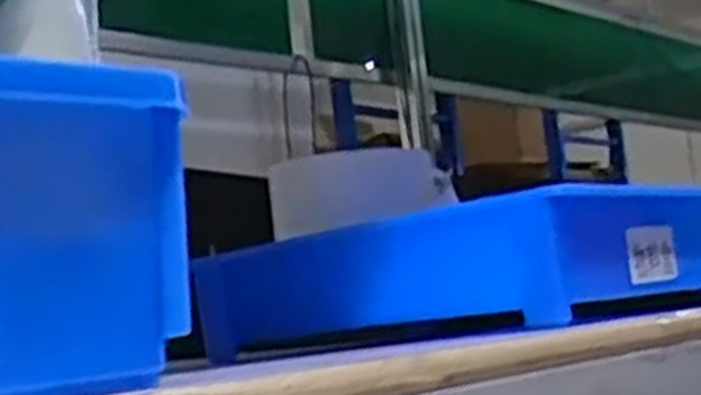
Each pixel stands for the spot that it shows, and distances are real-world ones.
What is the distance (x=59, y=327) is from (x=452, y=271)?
29.5 cm

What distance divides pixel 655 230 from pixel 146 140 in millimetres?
335

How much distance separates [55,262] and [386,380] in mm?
126

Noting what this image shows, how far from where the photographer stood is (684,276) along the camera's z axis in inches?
23.82

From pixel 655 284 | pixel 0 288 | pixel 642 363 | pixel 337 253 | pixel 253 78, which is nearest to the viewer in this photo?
pixel 0 288

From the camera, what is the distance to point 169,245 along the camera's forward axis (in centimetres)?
34.2

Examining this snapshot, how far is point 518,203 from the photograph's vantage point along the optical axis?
534 millimetres

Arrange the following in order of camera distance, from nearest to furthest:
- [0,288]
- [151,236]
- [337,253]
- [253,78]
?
[0,288]
[151,236]
[337,253]
[253,78]

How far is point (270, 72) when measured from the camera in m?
1.71

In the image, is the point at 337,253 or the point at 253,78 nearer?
the point at 337,253

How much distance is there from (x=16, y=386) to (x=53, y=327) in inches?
0.77

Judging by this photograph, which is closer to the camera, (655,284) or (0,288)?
(0,288)

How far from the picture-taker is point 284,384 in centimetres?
34.6

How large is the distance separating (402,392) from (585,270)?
7.15 inches

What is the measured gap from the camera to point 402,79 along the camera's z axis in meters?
1.84

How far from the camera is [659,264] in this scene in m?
0.58

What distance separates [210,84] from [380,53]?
0.29 meters

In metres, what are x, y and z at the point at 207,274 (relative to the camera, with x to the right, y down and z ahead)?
(-0.094, 0.051, 0.718)

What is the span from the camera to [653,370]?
0.53 meters

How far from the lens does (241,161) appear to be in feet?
6.05

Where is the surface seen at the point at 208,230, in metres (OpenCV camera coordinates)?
(-0.134, 0.031, 1.034)

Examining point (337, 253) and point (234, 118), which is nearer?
point (337, 253)

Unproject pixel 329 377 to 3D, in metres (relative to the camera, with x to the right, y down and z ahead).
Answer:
(-0.007, 0.060, 0.361)
